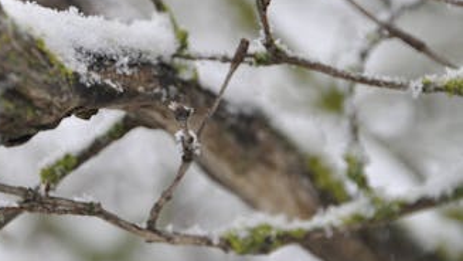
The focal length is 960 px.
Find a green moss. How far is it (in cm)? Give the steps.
Pixel: (261, 239)
Opposite edges: (227, 241), (305, 233)
Size in the image = sqrt((305 - 227)**2 + (241 - 233)**2) = 78 px
Real size ~ 3.6 cm
Depth = focal length * real size / size in the image = 960 * 3.6 / 78 = 44.3 cm
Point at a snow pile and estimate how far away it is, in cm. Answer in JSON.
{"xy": [92, 34], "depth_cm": 36.9}
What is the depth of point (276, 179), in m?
0.50
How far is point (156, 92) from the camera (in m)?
0.40
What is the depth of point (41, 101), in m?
0.33
